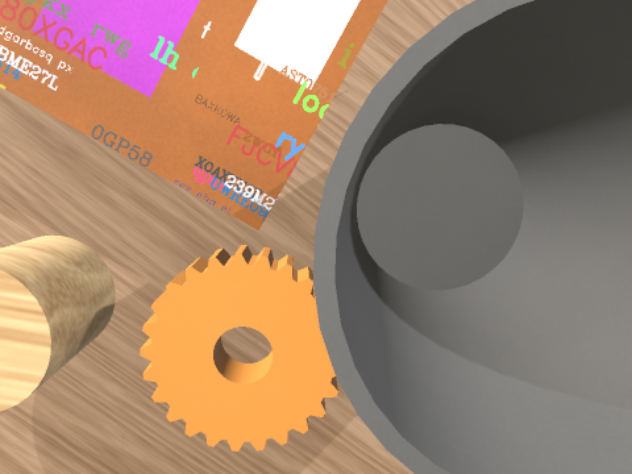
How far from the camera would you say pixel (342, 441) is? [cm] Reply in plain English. The distance between the lens and pixel (342, 441) is 17.4 cm.
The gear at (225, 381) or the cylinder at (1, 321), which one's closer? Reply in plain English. Of the cylinder at (1, 321) and the gear at (225, 381), the camera is closer to the cylinder.
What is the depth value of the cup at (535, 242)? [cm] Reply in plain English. From the viewpoint of this photo, the cup at (535, 242) is 15.2 cm away.
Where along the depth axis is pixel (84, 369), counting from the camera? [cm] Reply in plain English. The range from the camera to pixel (84, 369) is 16.8 cm.
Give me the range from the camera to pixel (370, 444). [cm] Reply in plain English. The estimated depth of pixel (370, 444) from the camera is 17.4 cm.
